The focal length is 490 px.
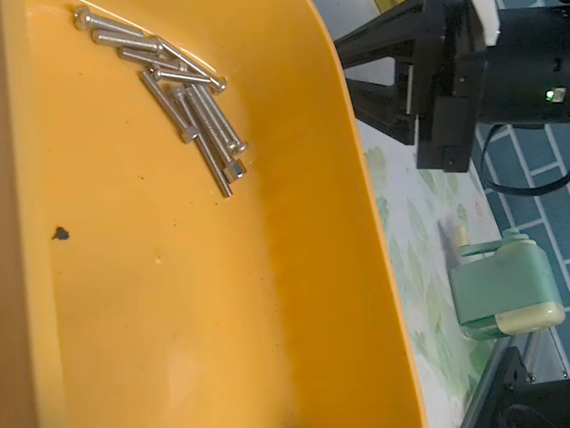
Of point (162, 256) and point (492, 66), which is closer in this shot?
point (162, 256)

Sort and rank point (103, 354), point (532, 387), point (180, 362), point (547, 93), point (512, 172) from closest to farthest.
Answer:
point (103, 354) < point (180, 362) < point (547, 93) < point (532, 387) < point (512, 172)

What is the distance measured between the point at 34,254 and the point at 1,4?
0.06 metres

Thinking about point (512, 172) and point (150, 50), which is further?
point (512, 172)

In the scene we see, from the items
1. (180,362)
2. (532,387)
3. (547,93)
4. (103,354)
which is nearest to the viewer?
(103,354)

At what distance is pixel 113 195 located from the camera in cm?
19.4

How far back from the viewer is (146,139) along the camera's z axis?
0.22 m

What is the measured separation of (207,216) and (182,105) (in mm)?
53

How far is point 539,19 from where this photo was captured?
0.26 metres

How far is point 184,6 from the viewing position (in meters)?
0.24

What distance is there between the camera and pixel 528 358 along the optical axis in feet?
1.83

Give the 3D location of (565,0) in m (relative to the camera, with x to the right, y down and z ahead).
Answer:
(0.147, -0.104, 0.267)

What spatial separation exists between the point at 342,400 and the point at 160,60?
177mm

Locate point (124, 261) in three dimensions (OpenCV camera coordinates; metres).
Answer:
(-0.063, 0.018, 0.188)

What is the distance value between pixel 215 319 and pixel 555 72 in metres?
0.20

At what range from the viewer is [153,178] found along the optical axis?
21.3 centimetres

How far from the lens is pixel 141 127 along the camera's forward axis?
0.712ft

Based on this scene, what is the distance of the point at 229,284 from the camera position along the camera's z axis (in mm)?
227

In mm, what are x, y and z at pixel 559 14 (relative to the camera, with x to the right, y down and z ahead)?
(138, -93, 256)

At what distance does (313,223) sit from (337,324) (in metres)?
0.05

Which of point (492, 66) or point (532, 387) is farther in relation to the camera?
point (532, 387)

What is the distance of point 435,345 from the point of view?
0.40 m

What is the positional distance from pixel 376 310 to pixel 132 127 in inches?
5.33
